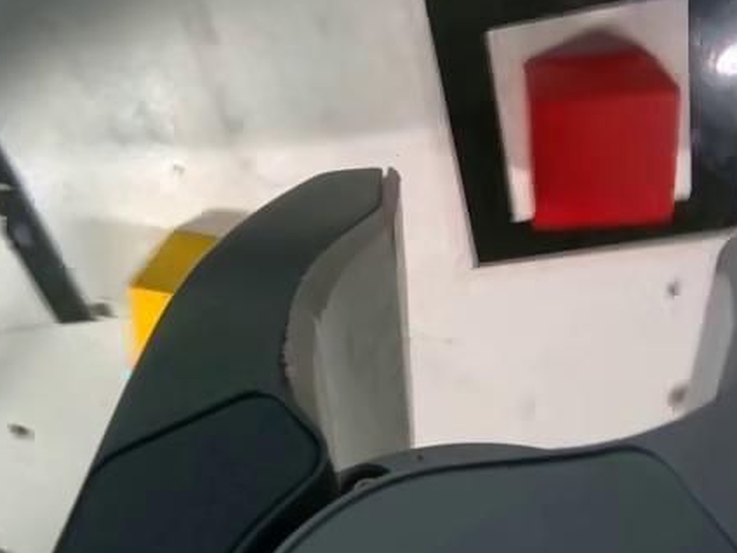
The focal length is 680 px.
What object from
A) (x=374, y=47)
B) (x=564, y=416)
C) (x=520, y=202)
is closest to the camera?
(x=374, y=47)

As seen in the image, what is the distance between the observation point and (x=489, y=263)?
0.852 ft

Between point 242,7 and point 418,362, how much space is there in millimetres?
157

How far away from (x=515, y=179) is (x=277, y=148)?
0.283 feet

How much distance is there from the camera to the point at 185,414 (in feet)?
0.243

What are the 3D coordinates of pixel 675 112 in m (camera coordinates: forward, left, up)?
(0.176, -0.082, 0.044)

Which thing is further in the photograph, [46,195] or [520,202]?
[46,195]

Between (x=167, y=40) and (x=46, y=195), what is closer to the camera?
(x=167, y=40)

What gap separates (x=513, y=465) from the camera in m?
0.061

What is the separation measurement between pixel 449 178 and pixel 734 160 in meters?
0.097

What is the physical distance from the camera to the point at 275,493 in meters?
0.065

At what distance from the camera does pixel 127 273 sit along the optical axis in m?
0.288

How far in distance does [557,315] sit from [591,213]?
3.21 inches

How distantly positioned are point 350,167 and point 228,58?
2.22 inches

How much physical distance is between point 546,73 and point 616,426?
0.168 metres

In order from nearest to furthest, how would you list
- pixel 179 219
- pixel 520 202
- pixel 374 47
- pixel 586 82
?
pixel 586 82 → pixel 374 47 → pixel 520 202 → pixel 179 219

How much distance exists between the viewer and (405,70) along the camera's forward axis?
0.730ft

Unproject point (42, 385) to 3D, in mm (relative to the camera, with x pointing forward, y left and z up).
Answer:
(333, 157, -52)

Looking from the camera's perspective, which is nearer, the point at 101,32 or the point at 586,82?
the point at 586,82

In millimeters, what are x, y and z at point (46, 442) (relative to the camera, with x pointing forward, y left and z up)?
(358, 166, -85)

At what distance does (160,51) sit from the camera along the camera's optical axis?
0.757 feet

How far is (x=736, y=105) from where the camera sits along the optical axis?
0.213 m

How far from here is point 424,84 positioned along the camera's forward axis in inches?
8.83
